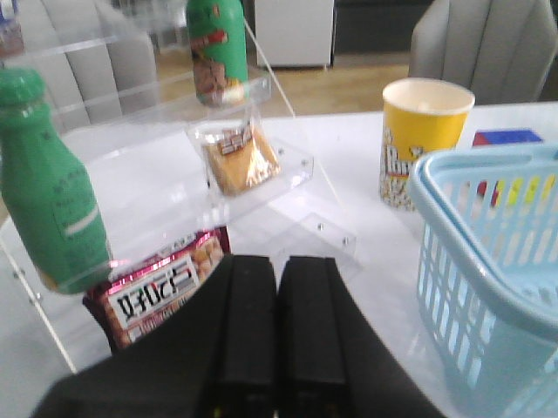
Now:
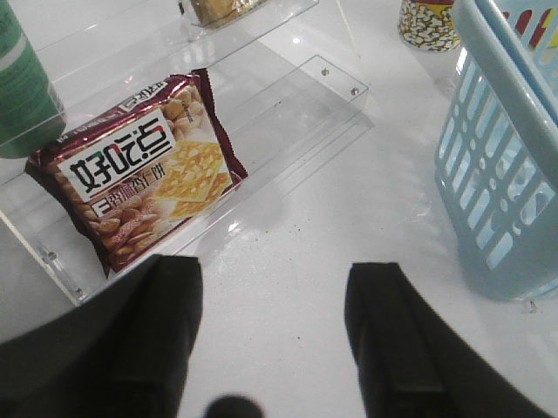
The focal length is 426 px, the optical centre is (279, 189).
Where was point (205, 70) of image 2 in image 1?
[225, 227]
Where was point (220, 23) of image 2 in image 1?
[236, 193]
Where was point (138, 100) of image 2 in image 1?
[172, 249]
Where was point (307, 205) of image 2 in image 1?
hidden
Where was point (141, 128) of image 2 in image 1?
[174, 270]
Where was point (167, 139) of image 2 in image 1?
[192, 279]
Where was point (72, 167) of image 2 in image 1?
[119, 300]
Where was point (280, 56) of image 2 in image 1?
[283, 214]
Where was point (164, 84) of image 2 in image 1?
[193, 237]
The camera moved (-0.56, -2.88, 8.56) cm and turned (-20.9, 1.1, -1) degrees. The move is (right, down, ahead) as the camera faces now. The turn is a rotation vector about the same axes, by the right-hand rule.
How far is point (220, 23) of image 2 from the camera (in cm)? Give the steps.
In image 1: (236, 193)
Lens distortion: small
Without the rotation = (236, 193) rotated by (20.9, -1.1, 1) degrees = (226, 30)
Shift in y = 30 - 23 = 7 px, too small to triangulate
Estimated depth ≈ 37.8 cm
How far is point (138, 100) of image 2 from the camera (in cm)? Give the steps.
In image 1: (172, 249)
Lens distortion: small
Without the rotation = (172, 249) rotated by (20.9, -1.1, 1) degrees = (162, 89)
Shift in x = 162 - 138 = 24 px
Pixels from centre = 162 - 279 = -117 px
Depth = (focal length · move right - pixels from centre · move ahead) / shift = (426 · (-0.56) - (-117) · 8.56) / 24 = (-238.56 - (-1001.52)) / 24 = 762.96 / 24 = 31.8 cm
